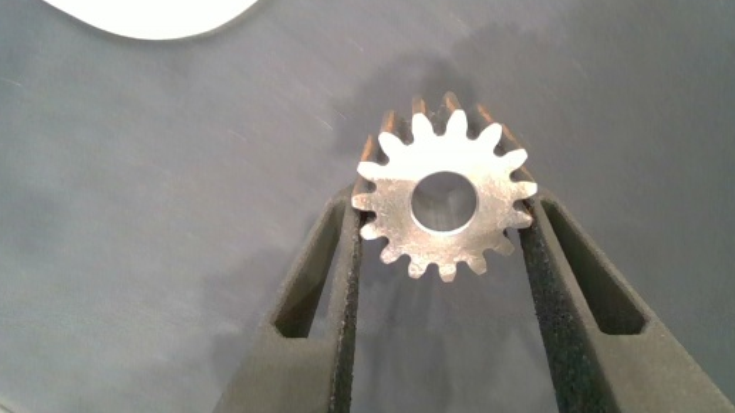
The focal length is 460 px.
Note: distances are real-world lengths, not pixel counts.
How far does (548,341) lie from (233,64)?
0.165 meters

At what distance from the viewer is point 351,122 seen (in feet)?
0.645

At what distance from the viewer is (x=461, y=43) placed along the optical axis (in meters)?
0.184

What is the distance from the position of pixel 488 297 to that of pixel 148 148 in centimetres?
16.6

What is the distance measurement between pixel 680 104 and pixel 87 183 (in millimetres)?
258

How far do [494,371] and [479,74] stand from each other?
0.136 meters

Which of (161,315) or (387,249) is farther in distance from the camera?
(161,315)

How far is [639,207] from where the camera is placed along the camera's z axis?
189 mm

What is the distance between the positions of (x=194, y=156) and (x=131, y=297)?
7.9 centimetres

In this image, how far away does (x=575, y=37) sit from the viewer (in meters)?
0.178

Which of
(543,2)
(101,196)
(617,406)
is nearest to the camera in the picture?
(617,406)

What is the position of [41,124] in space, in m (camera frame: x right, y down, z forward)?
(-0.144, -0.037, 0.214)

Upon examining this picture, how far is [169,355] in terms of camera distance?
234mm

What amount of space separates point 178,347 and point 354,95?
15.1 centimetres

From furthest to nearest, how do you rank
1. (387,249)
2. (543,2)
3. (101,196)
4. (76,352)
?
(76,352) > (101,196) > (543,2) > (387,249)

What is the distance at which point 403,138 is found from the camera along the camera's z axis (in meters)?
0.103

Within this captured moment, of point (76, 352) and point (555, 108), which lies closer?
point (555, 108)

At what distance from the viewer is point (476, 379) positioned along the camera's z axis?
217mm

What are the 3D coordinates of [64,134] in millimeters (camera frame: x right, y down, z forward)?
(-135, -32, 214)

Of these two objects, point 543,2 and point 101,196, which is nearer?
point 543,2

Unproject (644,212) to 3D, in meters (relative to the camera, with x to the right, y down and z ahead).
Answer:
(0.118, 0.002, 0.189)

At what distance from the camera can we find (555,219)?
100mm

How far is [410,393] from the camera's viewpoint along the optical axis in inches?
8.75
